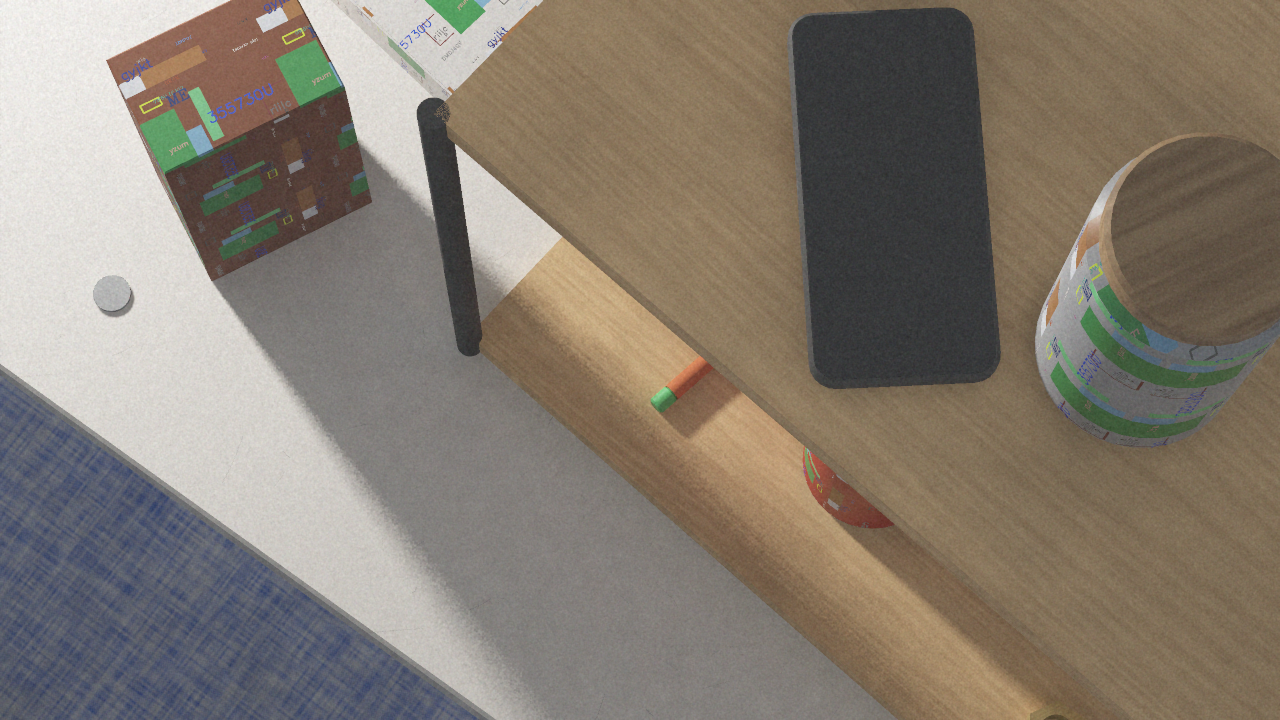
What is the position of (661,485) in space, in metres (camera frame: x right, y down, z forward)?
(0.010, 0.060, 1.455)

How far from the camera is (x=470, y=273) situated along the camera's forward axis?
136.2cm

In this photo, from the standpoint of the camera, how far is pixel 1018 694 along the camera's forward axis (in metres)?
1.431

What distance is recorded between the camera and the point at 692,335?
1144mm

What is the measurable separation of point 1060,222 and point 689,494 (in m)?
0.347

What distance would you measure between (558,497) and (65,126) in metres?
0.311

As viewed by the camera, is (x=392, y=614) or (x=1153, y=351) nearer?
(x=1153, y=351)

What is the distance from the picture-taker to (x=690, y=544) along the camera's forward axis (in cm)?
146.4

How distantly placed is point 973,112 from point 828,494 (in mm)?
305

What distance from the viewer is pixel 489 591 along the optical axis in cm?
145.7

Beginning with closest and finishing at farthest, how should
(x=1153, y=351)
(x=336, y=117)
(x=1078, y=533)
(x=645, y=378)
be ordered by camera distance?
1. (x=1153, y=351)
2. (x=1078, y=533)
3. (x=336, y=117)
4. (x=645, y=378)

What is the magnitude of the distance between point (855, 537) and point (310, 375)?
0.909 ft

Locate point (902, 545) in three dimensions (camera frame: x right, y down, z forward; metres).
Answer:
(0.125, 0.089, 1.449)

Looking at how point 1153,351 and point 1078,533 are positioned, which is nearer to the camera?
point 1153,351

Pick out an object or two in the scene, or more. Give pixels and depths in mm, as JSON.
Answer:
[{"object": "box", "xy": [245, 128], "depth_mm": 1339}, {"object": "jar", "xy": [1166, 292], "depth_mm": 993}]

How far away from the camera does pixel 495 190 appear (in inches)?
59.42

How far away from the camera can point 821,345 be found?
113.5cm

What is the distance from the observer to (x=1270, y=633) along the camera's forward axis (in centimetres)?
111.7
